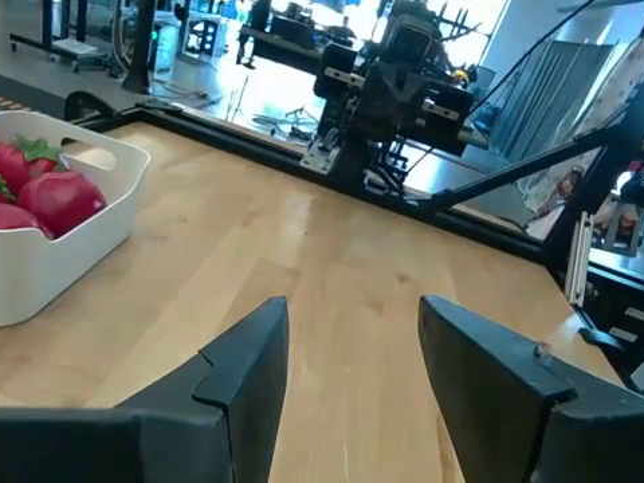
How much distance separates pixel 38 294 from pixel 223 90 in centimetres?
460.4

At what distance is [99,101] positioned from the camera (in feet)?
2.12

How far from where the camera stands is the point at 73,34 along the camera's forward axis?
14.098ft

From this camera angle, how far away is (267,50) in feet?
4.15

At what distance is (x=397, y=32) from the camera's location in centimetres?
50.9

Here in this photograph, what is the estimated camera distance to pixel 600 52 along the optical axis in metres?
3.87

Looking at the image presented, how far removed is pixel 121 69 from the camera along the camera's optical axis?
4296 millimetres

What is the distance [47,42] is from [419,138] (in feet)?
15.34

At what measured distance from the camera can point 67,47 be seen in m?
4.01

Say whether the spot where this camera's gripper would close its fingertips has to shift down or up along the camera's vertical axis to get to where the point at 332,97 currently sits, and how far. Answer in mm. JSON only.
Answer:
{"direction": "up", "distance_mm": 196}

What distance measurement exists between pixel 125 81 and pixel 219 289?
4.20m

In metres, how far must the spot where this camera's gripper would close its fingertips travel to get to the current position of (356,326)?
0.32

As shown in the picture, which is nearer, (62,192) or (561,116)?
(62,192)

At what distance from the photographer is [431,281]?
55.1 cm

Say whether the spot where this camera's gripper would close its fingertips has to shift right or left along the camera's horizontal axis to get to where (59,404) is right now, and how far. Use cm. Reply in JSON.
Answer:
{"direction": "left", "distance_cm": 16.4}

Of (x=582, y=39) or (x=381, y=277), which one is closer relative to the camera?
(x=381, y=277)

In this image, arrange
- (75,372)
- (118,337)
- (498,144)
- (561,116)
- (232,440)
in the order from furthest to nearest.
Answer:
(498,144), (561,116), (118,337), (75,372), (232,440)

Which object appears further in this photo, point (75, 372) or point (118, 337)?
point (118, 337)

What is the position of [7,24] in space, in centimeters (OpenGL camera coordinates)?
(-296.6, 204.1, -398.9)

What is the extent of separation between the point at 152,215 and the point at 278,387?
0.43 metres

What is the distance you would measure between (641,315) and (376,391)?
2.017ft

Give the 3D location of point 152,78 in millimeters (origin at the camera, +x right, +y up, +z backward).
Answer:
(-1654, 1585, -4177)

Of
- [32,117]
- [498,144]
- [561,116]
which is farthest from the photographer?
[498,144]

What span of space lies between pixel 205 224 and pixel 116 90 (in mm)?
3893

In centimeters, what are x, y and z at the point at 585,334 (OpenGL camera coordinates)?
(33.0, -11.7, -54.9)

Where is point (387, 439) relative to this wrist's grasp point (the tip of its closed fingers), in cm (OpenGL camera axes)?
(3.9, -12.2, -20.0)

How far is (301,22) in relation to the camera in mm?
1270
